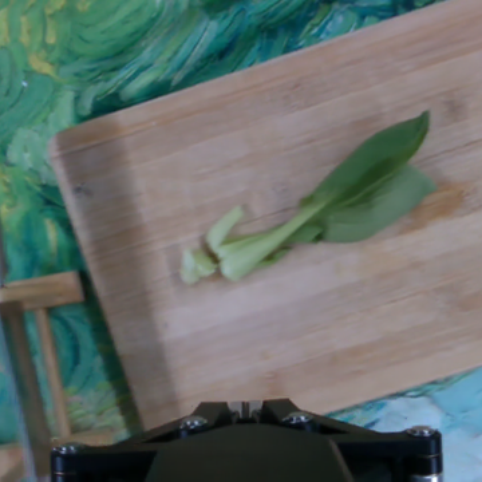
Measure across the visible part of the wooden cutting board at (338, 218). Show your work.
Real size ≈ 23.7 cm
Endpoints: (284, 56), (395, 389)
Apparent size = √((395 − 284)² + (389 − 56)²) = 351 px
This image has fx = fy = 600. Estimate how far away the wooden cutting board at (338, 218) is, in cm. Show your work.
Depth = focal length × real size ÷ apparent size = 600 × 23.7 ÷ 351 = 40.5 cm
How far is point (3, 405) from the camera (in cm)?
43.9
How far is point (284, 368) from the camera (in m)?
0.411
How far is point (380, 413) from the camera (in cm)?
42.2
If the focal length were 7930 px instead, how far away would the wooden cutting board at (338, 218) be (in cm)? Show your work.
Depth = focal length × real size ÷ apparent size = 7930 × 23.7 ÷ 351 = 535.4 cm
